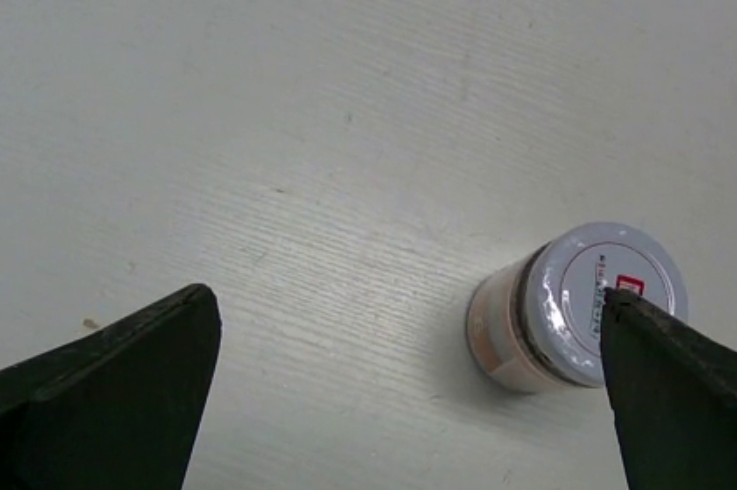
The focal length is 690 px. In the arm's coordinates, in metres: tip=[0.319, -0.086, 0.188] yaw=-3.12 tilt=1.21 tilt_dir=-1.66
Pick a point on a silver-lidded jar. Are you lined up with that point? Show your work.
Silver-lidded jar: pixel (575, 310)
Spot straight below the gripper: (315, 375)
Error right in the image ≈ 0.080 m
Error up in the image ≈ 0.016 m
Image right, in the arm's axes = (cos(yaw), sin(yaw)) = (cos(-3.12), sin(-3.12)) = (-1.000, -0.022)
Image up, in the arm's axes = (-sin(yaw), cos(yaw)) = (0.022, -1.000)
Move = error right × image right + error up × image up = 0.080 × (-1.000, -0.022) + 0.016 × (0.022, -1.000) = (-0.080, -0.018) m
Goal = tip + move = (0.319, -0.086) + (-0.080, -0.018) = (0.239, -0.104) m
Distance to move = √((-0.080)² + (-0.018)²) = 0.082 m
Lined up (within 0.02 m)? 0.082 ≥ 0.02, so no
